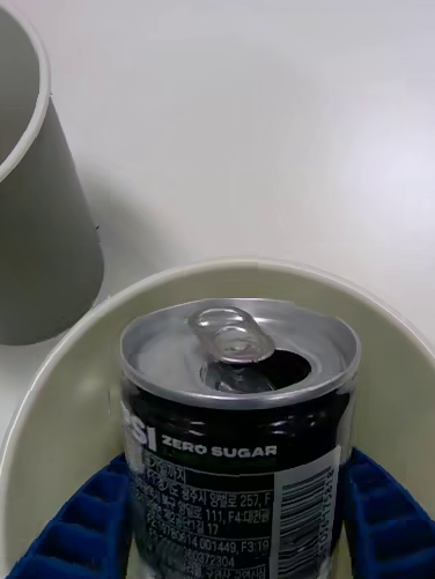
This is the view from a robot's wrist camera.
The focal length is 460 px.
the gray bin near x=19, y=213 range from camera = 287 millimeters
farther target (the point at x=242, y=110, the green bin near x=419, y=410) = the point at x=242, y=110
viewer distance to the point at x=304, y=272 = 225 millimeters
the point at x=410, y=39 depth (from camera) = 594 millimeters
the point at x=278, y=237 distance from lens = 485 millimeters
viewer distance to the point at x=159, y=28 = 621 millimeters
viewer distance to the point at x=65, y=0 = 653 millimeters
